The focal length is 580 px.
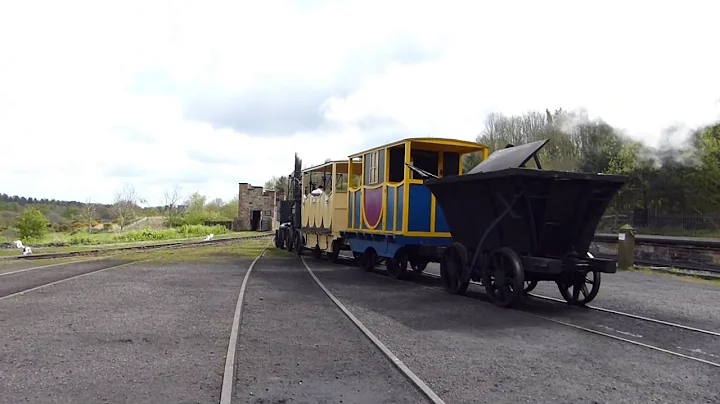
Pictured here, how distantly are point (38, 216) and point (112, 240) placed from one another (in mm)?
4892

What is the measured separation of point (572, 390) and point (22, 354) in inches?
207

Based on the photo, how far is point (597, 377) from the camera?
5266 mm

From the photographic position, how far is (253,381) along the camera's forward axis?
4938mm

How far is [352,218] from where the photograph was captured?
50.3 feet

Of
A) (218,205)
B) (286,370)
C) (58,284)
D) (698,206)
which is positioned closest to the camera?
(286,370)

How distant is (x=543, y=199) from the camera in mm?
8523

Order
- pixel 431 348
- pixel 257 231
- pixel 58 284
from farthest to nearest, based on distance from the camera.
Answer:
pixel 257 231, pixel 58 284, pixel 431 348

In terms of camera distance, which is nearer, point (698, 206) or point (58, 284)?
point (58, 284)

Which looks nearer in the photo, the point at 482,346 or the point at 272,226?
the point at 482,346

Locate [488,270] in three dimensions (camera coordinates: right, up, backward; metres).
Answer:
(2.12, -1.13, -9.52)

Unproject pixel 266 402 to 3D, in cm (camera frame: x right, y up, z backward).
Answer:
(-72, -153, -441)

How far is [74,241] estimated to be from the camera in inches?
1257

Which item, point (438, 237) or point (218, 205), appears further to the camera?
point (218, 205)

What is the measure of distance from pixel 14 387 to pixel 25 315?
12.4 feet

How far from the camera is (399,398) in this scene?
4562mm

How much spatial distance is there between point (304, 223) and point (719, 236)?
22793mm

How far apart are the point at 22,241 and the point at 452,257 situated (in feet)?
97.2

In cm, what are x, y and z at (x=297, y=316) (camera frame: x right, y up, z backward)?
(-88, -162, -813)

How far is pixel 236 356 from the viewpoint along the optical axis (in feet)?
18.9

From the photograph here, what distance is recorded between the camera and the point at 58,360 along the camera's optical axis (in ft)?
18.1

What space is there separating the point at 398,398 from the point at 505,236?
16.6ft

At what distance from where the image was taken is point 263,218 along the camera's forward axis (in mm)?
52250
